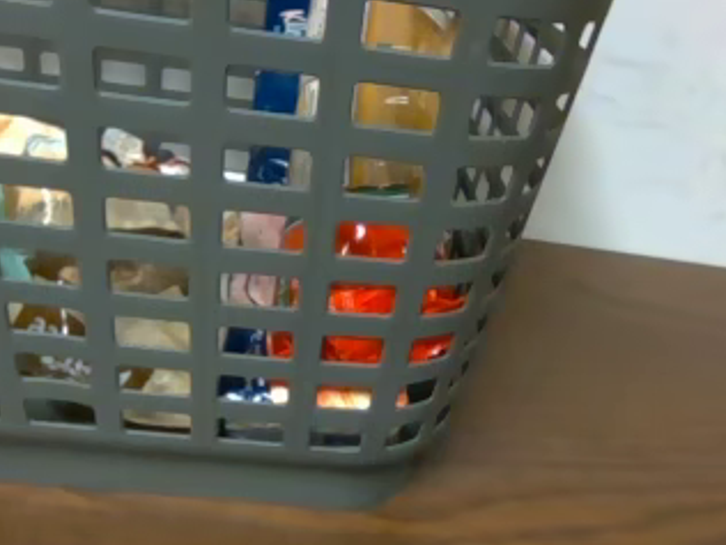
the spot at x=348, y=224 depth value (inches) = 9.7
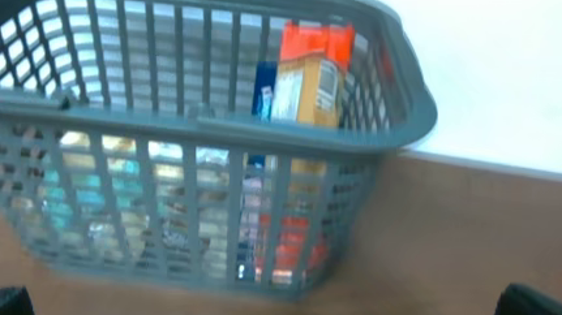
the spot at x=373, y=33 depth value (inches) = 18.9
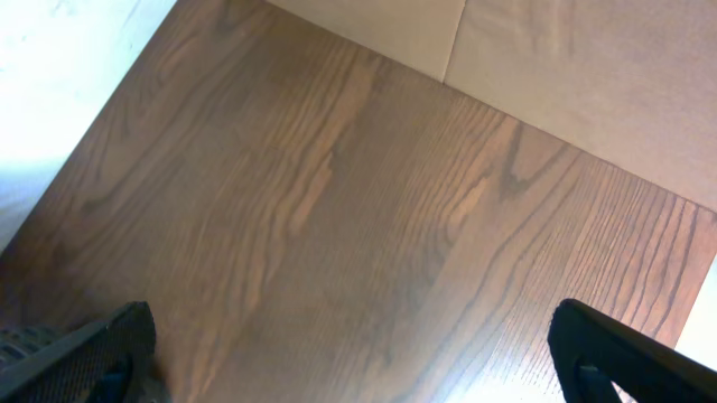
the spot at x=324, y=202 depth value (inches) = 18.8
